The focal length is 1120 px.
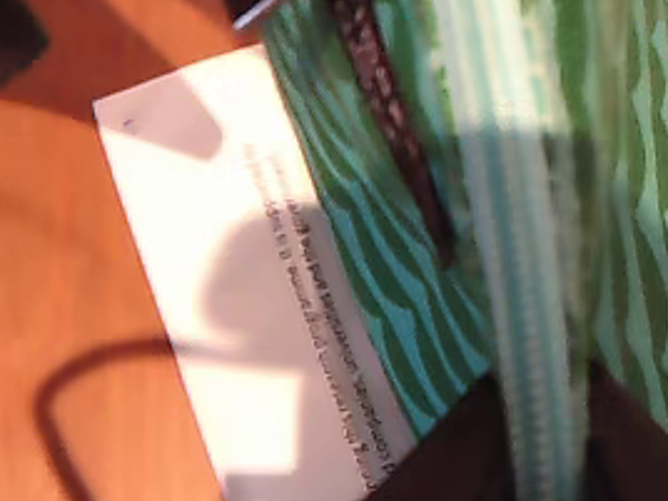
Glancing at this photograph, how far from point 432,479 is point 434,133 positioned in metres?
0.04

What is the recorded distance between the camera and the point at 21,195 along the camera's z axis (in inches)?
10.25

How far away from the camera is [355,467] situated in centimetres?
24.2

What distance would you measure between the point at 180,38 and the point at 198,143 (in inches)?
1.02

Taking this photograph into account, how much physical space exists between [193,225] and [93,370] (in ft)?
0.12

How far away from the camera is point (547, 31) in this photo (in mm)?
114

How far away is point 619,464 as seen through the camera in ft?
0.33

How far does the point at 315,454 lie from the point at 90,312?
56mm

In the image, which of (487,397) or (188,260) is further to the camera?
(188,260)

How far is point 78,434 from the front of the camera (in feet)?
0.82

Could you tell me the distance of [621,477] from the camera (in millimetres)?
97

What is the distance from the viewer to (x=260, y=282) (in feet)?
0.82

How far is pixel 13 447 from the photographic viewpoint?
0.25m

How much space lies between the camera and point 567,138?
115mm

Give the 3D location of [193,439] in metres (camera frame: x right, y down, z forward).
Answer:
(-0.028, 0.039, 0.246)

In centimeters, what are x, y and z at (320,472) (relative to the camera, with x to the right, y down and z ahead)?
(-0.2, 4.5, 24.2)

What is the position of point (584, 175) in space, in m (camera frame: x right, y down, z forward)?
(0.027, -0.008, 0.119)

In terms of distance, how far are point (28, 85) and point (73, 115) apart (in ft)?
0.04

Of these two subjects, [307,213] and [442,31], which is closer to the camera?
[442,31]

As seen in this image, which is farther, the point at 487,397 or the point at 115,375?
the point at 115,375

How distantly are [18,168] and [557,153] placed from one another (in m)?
0.17
